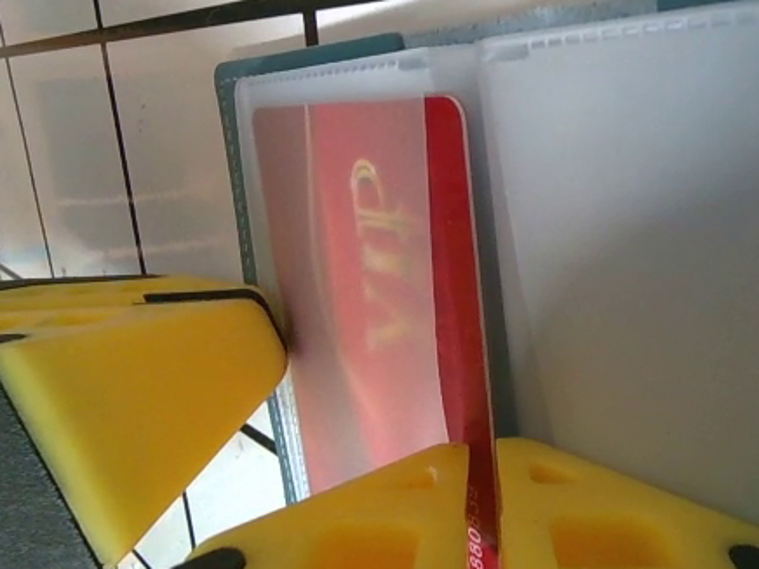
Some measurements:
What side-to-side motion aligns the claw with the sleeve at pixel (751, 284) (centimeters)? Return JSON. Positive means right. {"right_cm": 2.5}
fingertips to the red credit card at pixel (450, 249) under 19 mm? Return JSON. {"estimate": false}
